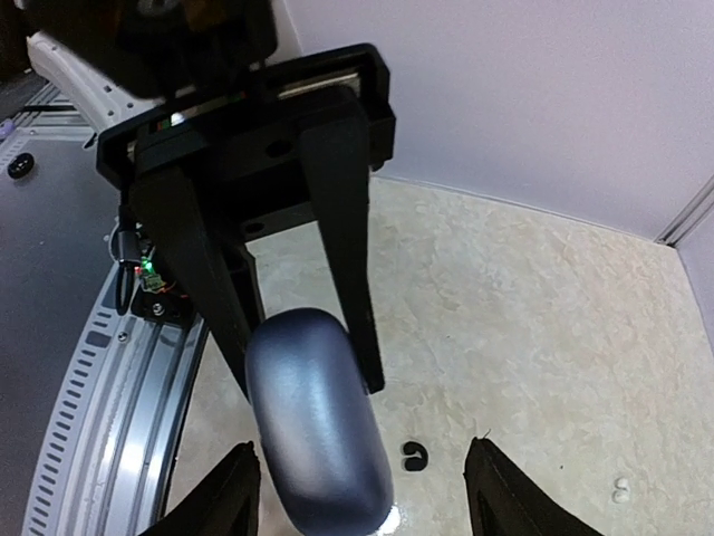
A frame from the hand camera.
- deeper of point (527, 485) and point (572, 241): point (572, 241)
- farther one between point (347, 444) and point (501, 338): point (501, 338)
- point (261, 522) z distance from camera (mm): 252
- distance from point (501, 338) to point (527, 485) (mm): 336
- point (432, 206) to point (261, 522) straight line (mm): 400
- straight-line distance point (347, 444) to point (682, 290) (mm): 660
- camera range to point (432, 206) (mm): 478
